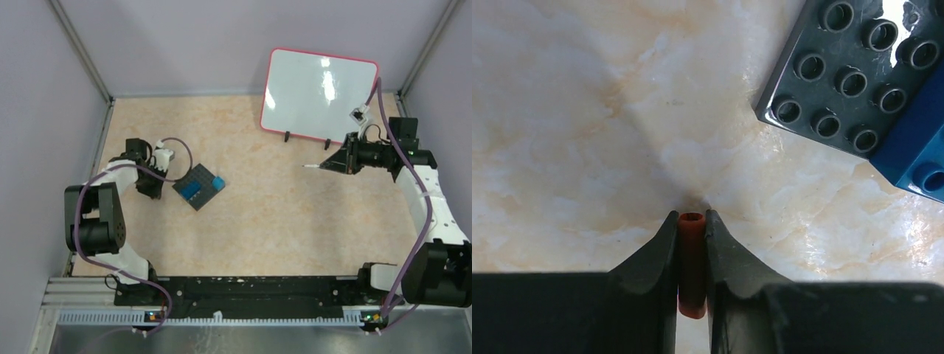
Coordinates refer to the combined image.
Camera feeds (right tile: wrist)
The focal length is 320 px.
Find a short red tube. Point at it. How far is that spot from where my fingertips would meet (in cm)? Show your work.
Where the fingertips would meet: at (694, 218), depth ≈ 14.9 cm
Short red tube: at (691, 254), depth ≈ 12.2 cm
Ahead = object depth − fingertip depth = 12.2 − 14.9 = -2.7 cm
Right of the fingertips ≈ -0.1 cm
Down from the fingertips ≈ 1.1 cm
Straight-line distance = √(ahead² + right² + down²) = √((-2.7)² + (-0.1)² + 1.1²) = 2.9 cm
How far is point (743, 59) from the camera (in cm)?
11.5
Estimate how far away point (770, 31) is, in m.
0.110
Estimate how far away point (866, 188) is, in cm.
14.3
